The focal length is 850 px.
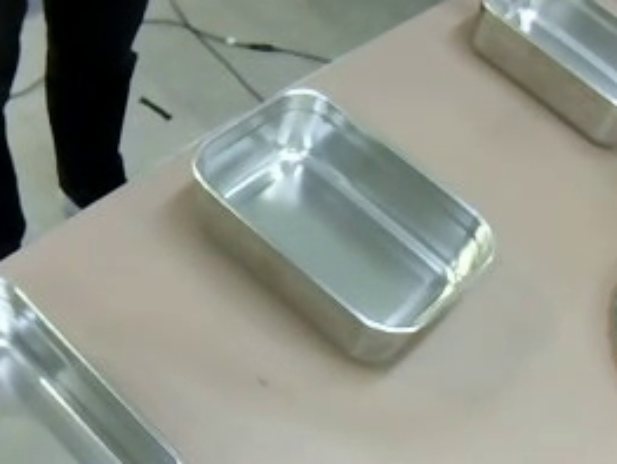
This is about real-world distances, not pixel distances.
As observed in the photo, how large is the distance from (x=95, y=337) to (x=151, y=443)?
0.106 m

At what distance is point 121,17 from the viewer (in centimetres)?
124.9

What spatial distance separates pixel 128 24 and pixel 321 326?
878mm

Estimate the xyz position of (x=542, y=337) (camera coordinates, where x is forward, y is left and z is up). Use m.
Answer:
(0.582, -0.165, -0.072)

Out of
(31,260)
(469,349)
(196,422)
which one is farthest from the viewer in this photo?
(469,349)

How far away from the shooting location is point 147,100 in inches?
74.91

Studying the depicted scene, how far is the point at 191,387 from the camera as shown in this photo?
502mm

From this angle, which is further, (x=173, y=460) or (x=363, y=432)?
(x=363, y=432)

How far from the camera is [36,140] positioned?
1.758 meters

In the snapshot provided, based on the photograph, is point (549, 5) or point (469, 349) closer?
point (469, 349)

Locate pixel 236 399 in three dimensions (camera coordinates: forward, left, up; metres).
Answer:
(0.503, 0.043, -0.100)

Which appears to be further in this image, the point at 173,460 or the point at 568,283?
the point at 568,283

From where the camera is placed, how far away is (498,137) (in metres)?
0.698

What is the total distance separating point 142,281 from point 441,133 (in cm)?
28.3

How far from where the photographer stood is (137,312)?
524mm

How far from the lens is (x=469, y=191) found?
65.2cm

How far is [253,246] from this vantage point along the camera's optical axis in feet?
1.745

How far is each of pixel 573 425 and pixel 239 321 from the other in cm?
23.3

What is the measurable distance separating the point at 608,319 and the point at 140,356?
34.0cm

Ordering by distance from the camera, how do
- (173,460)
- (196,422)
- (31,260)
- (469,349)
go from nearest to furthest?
1. (173,460)
2. (196,422)
3. (31,260)
4. (469,349)

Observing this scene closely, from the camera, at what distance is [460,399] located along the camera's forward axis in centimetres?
53.7

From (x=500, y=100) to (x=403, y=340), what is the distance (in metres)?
0.309

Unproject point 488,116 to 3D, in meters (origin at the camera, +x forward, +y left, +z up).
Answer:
(0.712, -0.152, 0.099)
